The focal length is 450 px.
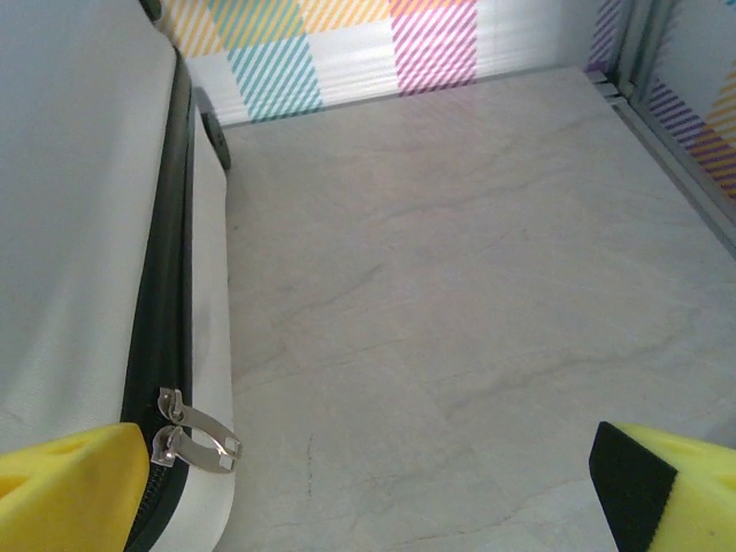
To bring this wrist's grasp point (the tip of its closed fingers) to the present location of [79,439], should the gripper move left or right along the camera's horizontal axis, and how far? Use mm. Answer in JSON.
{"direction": "left", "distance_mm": 55}

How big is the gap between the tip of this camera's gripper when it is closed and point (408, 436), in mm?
180

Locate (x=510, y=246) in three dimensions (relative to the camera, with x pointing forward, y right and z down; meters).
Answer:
(0.341, 0.111, -0.023)

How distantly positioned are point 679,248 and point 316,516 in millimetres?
298

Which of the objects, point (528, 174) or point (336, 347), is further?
point (528, 174)

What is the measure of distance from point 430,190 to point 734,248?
0.732 ft

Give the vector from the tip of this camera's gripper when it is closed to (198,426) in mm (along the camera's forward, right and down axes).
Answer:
(88, -68, 25)

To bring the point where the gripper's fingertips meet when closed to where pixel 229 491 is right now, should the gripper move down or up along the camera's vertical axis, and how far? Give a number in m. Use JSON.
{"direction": "down", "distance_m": 0.073}

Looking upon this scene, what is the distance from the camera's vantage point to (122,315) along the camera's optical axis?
0.589 feet

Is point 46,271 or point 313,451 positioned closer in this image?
point 46,271

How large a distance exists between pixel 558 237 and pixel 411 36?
0.276 m

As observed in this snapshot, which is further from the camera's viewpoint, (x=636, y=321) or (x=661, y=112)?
(x=661, y=112)

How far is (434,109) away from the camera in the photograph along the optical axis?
0.476 meters

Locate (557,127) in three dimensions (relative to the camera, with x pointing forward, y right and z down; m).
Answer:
(0.425, 0.184, -0.142)

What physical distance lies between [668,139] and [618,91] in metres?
0.100

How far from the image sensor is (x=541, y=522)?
0.734 ft

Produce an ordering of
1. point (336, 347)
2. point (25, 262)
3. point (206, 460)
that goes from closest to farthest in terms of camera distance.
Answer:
1. point (25, 262)
2. point (206, 460)
3. point (336, 347)

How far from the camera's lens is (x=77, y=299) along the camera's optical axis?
6.42 inches

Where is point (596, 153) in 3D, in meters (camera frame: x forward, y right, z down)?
(0.392, 0.204, -0.108)

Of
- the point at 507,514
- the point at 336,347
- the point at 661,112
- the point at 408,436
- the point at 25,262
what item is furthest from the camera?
the point at 661,112

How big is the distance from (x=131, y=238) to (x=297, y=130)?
1.061 feet

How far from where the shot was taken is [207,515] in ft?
0.664

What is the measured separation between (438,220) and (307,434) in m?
0.197

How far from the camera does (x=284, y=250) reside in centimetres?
37.7

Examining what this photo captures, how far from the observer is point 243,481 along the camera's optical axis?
0.260m

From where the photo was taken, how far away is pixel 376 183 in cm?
41.3

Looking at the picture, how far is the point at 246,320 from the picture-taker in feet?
1.101
